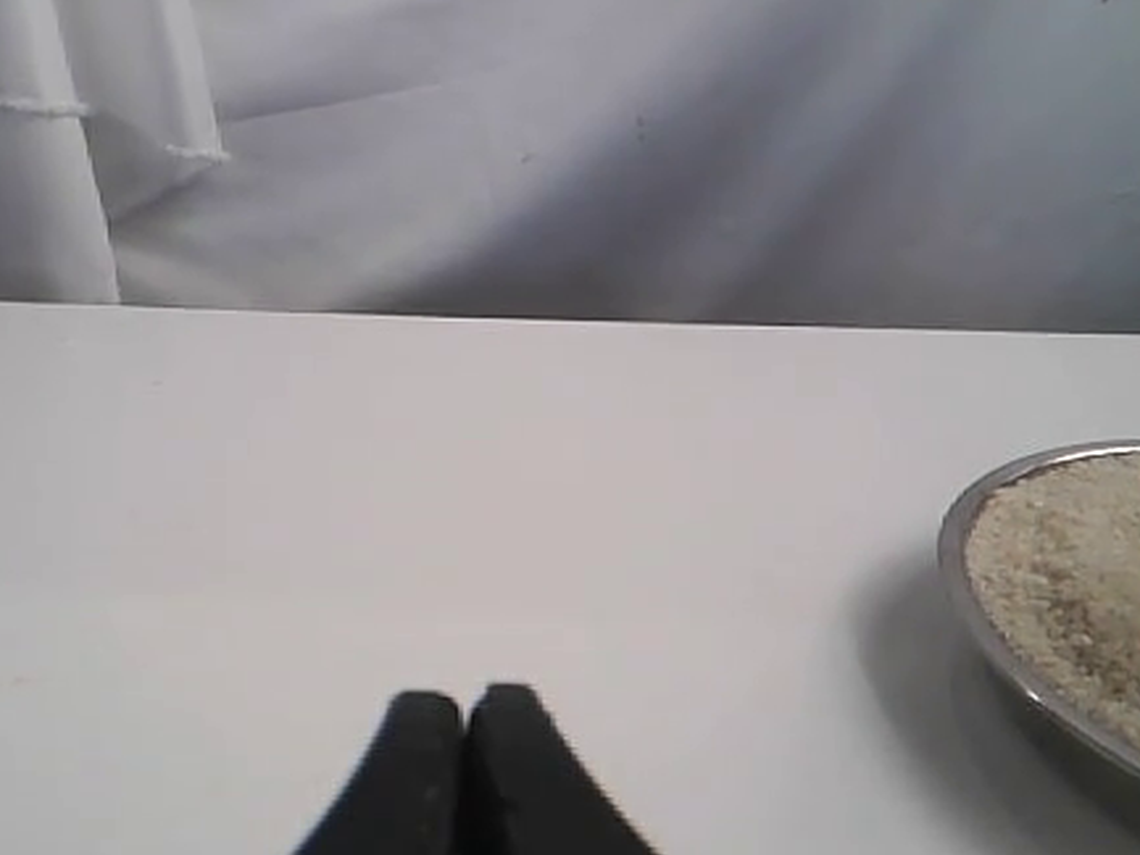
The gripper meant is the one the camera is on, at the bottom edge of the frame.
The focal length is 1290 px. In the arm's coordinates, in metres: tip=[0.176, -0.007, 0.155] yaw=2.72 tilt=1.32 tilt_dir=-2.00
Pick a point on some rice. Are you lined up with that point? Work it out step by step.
Rice: pixel (1117, 572)
Where the gripper would land if lowered straight down: below the picture
Offset right in the picture ~ 0.226 m
Offset up in the picture ~ 0.266 m
Picture right, in the arm's axes = (cos(yaw), sin(yaw)) = (cos(2.72), sin(2.72)) = (-0.912, 0.409)
Picture up, in the arm's axes = (-sin(yaw), cos(yaw)) = (-0.409, -0.912)
Move = offset right * picture right + offset up * picture up = 0.226 * (-0.912, 0.409) + 0.266 * (-0.409, -0.912) = (-0.315, -0.150) m
New position = tip + move = (0.176, -0.007) + (-0.315, -0.150) = (-0.139, -0.157) m
Distance to move = sqrt((-0.315)**2 + (-0.150)**2) = 0.349 m
Lined up (within 0.02 m)? 0.349 >= 0.02, so no
